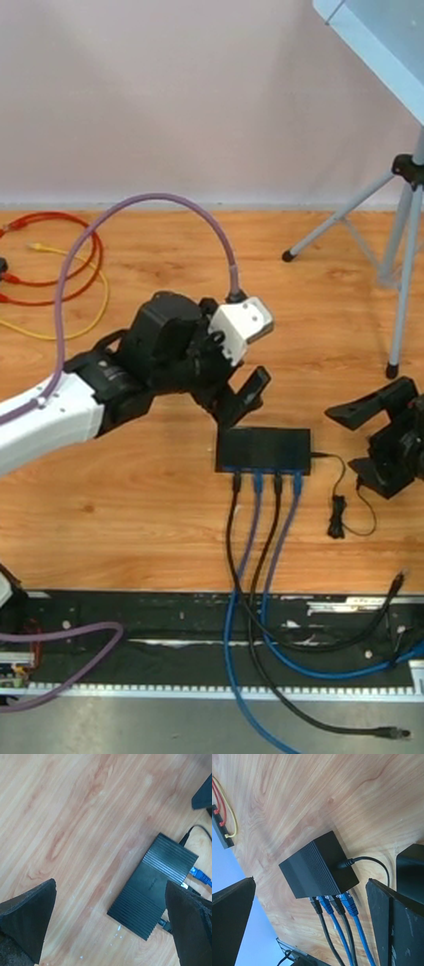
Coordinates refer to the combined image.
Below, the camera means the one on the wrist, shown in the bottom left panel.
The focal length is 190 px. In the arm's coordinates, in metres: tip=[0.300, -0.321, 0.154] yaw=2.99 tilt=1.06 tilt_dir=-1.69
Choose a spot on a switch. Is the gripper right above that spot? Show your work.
Switch: at (160, 882)
Spot straight below the gripper: (115, 888)
Offset right in the image ~ 0.062 m
Offset up in the image ~ 0.007 m
Image right, in the arm's axes = (cos(yaw), sin(yaw)) = (cos(2.99), sin(2.99)) = (-0.989, 0.151)
Image up, in the arm's axes = (-sin(yaw), cos(yaw)) = (-0.151, -0.989)
Move = offset right * image right + offset up * image up = 0.062 * (-0.989, 0.151) + 0.007 * (-0.151, -0.989) = (-0.062, 0.002) m
Target = tip + move = (0.300, -0.321) + (-0.062, 0.002) = (0.238, -0.319) m
Length of the move = sqrt((-0.062)**2 + 0.002**2) = 0.062 m
Lined up (within 0.02 m)? 0.062 >= 0.02, so no
